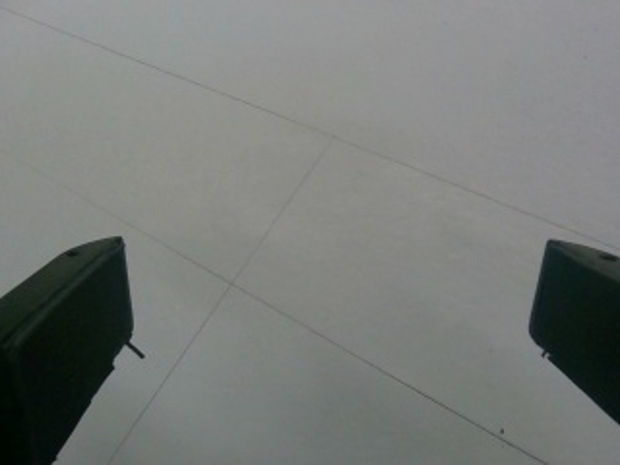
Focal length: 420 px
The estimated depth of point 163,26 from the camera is 27.4cm.
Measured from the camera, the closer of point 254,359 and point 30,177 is point 254,359.
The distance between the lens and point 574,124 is 21.3cm.
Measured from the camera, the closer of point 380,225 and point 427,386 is point 427,386.
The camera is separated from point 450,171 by 20.6cm.
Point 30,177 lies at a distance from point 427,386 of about 22.8cm.
